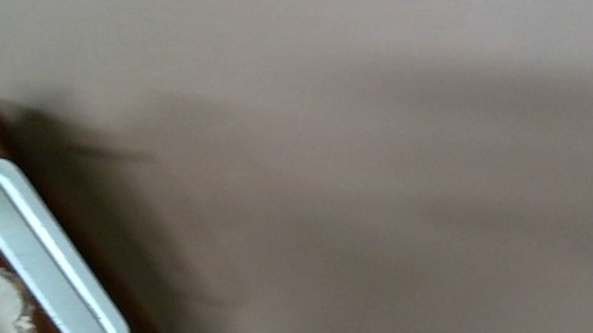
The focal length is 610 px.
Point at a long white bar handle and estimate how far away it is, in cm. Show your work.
Position in the image: (44, 269)
Opposite edges: (18, 274), (67, 238)
Span in the image = sqrt((67 - 18)^2 + (274 - 238)^2) = 61 px
Real span: about 4.4 cm
Distance = focal length * real span / span in the image = 610 * 4.4 / 61 = 44.0 cm
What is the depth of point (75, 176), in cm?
61.4
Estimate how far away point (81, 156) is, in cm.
60.2
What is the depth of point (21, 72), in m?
0.578
